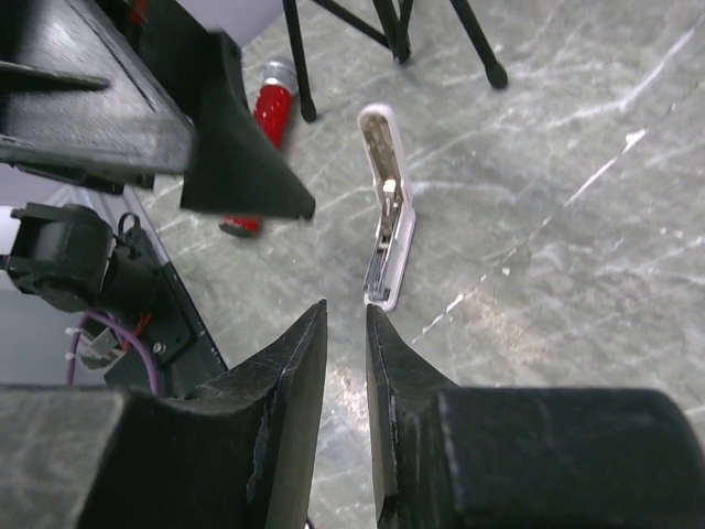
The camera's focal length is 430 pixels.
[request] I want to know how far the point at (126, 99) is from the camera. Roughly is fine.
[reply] 12 cm.
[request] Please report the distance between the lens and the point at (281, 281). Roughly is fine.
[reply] 45 cm.
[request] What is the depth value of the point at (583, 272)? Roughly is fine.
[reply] 34 cm.
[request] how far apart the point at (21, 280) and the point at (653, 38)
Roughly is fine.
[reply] 62 cm.
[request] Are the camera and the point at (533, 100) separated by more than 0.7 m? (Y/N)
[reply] N.
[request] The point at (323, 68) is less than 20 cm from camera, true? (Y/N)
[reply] N.
